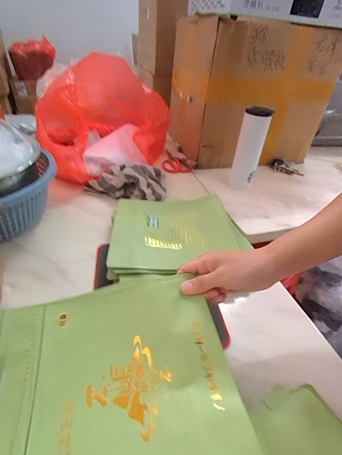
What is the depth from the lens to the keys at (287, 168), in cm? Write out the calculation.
Edge pixels: (275, 158), (302, 176)
Actual size across the line of sight ≈ 11.2 cm
Size in pixels = sqrt((302 - 275)^2 + (176 - 158)^2) = 32 px
Focal length ≈ 250 px
Distance = focal length * actual size / size in pixels = 250 * 11.2 / 32 = 87.5 cm
